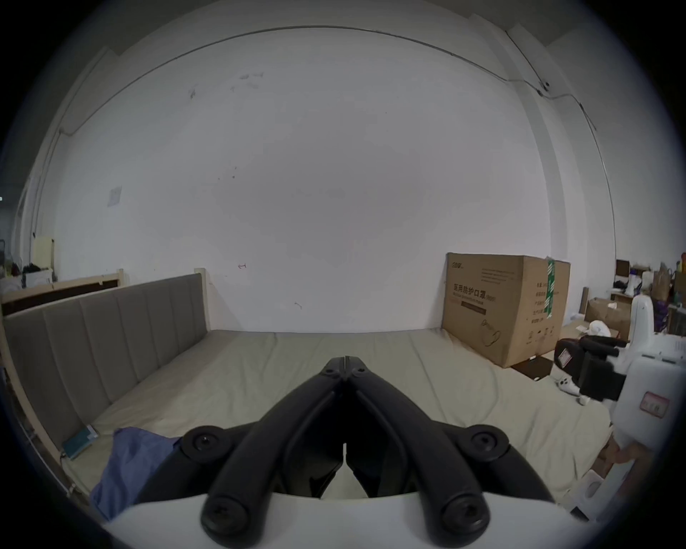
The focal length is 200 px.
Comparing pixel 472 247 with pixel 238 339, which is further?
pixel 472 247

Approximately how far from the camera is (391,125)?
1077mm

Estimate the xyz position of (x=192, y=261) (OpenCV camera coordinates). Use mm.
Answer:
(-940, -86, 1047)

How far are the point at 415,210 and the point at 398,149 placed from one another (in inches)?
16.42

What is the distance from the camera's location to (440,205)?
116.1 cm

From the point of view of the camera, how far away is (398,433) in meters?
0.051

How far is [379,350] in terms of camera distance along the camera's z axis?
94.4 centimetres

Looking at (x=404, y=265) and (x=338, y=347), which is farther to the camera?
(x=404, y=265)

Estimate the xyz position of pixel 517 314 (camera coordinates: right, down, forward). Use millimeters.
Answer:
(725, 163, 634)

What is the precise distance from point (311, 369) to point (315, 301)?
0.456m

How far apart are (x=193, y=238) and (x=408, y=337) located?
1.426 meters

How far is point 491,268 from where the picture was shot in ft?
2.669

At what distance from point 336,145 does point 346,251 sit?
2.138 feet

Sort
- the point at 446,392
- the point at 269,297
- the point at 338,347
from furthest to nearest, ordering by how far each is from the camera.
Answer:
the point at 269,297, the point at 338,347, the point at 446,392

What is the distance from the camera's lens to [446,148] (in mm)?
1115

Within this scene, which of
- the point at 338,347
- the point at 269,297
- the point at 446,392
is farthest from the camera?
the point at 269,297

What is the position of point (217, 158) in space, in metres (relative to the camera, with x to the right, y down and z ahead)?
(-0.803, -0.745, 0.999)

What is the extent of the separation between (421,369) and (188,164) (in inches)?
70.49

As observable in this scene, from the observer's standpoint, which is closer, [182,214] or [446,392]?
[446,392]

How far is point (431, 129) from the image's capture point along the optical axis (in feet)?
3.590

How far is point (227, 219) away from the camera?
105.2cm

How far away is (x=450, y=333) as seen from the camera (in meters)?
1.127

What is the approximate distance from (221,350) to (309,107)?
1.513 m
